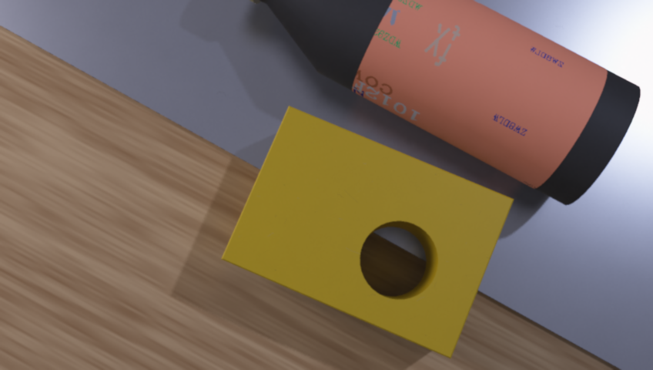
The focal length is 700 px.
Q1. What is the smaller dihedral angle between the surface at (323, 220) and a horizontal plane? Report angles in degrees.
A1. 0

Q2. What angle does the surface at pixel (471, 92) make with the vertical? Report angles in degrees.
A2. 62

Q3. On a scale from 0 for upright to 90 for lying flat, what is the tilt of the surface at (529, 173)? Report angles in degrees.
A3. 18

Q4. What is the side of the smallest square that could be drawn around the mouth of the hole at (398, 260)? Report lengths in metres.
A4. 0.03

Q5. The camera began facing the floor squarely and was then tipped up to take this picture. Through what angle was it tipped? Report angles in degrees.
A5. 7

